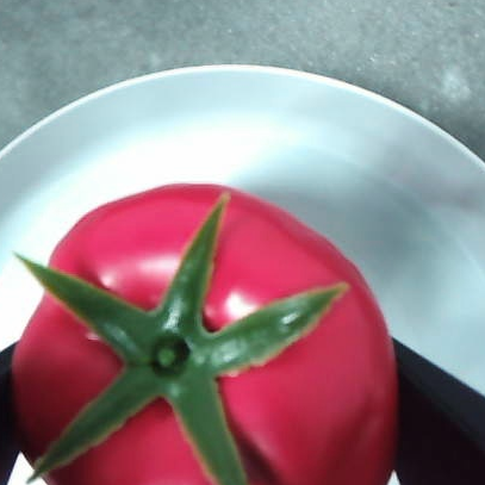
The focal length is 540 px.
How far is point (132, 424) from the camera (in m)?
0.09
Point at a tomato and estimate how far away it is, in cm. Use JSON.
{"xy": [310, 411], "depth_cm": 8.7}
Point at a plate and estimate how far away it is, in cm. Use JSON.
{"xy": [470, 280], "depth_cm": 14.4}
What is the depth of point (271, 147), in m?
0.15
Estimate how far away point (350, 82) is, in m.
0.16
